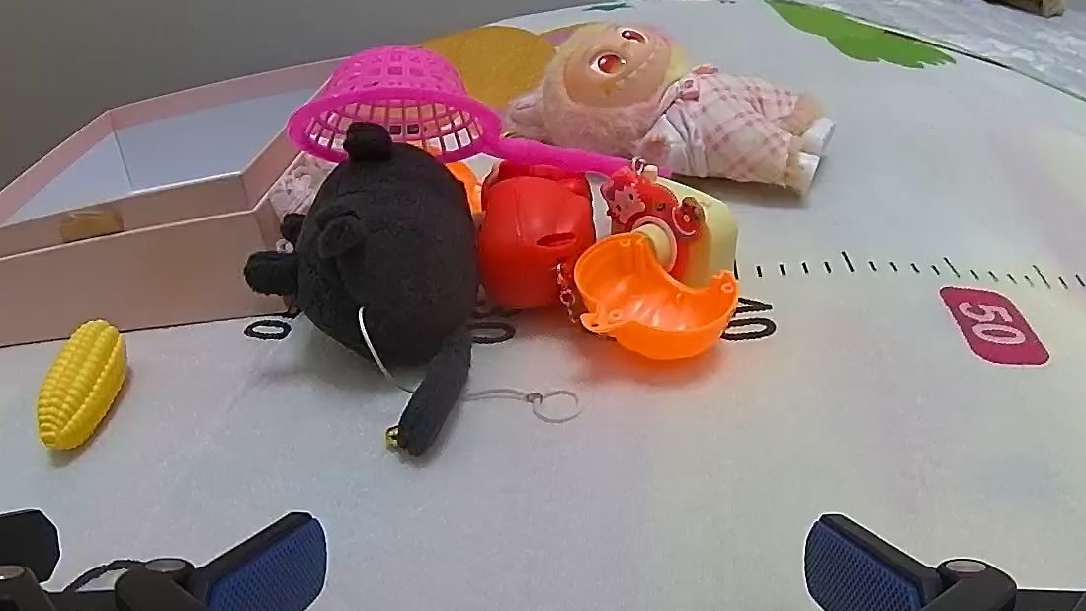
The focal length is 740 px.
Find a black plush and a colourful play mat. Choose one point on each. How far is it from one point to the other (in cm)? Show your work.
Black plush: at (390, 261), depth: about 23.9 cm
Colourful play mat: at (899, 449), depth: about 21.2 cm
Difference in the image plane: about 17.2 cm
Depth difference = 23.9 - 21.2 = 2.7 cm
Total distance = sqrt(difference in the image plane^2 + depth difference^2) = sqrt(17.2^2 + 2.7^2) = 17.4 cm
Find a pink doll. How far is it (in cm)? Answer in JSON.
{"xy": [682, 103], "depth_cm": 35.9}
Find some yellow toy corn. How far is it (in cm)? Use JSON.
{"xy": [81, 385], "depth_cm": 24.3}
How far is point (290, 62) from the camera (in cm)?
124.9
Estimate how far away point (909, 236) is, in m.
0.319
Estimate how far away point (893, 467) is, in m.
0.207
